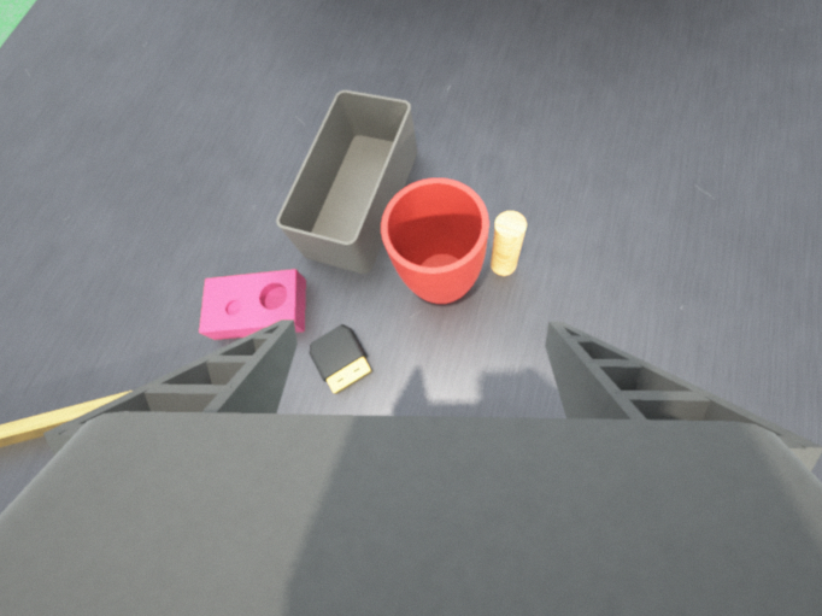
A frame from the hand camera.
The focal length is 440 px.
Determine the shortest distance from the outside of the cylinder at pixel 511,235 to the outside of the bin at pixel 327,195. 0.087 m
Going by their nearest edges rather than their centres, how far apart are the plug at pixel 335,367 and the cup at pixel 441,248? 0.052 m
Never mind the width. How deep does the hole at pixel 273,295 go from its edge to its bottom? 0.010 m
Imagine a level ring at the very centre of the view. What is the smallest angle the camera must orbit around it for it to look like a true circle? 19 deg
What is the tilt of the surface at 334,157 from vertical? 0 deg
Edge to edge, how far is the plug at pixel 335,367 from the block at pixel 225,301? 0.015 m
